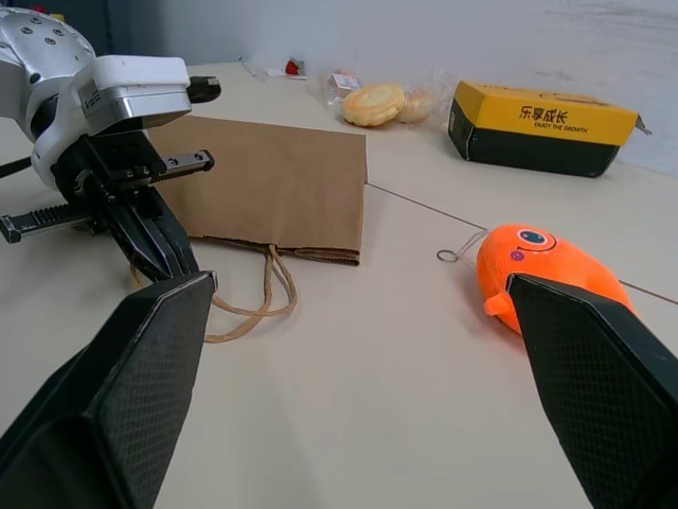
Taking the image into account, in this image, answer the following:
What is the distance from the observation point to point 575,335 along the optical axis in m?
0.075

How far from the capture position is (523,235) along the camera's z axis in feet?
0.872

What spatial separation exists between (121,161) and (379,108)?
0.415m

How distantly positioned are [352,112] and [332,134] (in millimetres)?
221

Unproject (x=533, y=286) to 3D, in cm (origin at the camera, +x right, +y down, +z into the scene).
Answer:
(4.4, 0.8, 9.1)

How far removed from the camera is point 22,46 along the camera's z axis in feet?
0.771

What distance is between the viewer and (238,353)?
0.221 m

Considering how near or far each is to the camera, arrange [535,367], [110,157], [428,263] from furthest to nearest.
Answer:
[428,263]
[110,157]
[535,367]

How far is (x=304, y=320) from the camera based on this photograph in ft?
0.806

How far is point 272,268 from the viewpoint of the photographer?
0.924 ft

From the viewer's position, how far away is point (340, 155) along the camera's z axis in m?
0.361

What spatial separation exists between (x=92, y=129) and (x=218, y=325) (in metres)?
0.119

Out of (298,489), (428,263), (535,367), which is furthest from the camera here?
(428,263)

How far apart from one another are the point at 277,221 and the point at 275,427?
155 millimetres

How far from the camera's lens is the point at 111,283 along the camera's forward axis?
0.845 feet

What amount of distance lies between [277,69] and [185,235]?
780mm

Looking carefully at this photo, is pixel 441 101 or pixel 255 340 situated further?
pixel 441 101

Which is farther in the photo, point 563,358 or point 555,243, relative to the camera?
point 555,243

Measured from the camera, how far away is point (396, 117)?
2.024 feet

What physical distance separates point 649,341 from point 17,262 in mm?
323

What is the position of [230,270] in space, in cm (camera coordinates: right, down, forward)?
(-6.9, 1.2, 27.8)

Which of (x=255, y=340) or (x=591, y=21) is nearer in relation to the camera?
(x=255, y=340)

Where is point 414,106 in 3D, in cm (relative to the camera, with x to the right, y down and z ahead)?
(12.0, -21.6, 61.9)
